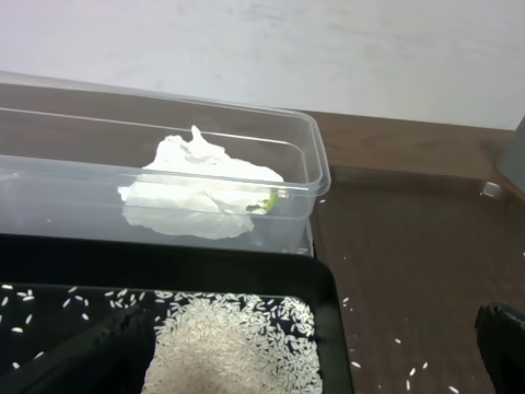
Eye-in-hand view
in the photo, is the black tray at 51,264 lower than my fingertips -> No.
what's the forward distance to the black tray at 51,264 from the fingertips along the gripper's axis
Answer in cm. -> That'd be 13.3 cm.
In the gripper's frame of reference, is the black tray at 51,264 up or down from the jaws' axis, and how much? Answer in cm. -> Shift 8.1 cm down.
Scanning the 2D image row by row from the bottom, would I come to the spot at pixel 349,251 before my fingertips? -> No.
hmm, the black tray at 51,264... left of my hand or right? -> The answer is left.
